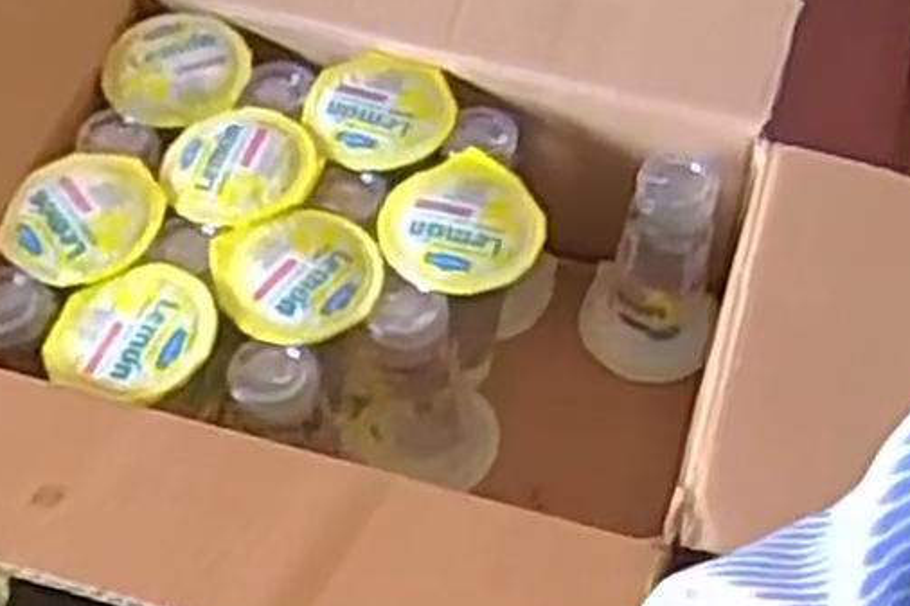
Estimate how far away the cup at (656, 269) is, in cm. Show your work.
Edge pixels: (688, 155), (631, 381)
Actual size ≈ 12.0 cm
Apparent size = √((688 − 631)² + (381 − 155)²) = 233 px
Focal length ≈ 1420 px
Distance = focal length × actual size ÷ apparent size = 1420 × 12.0 ÷ 233 = 73.1 cm
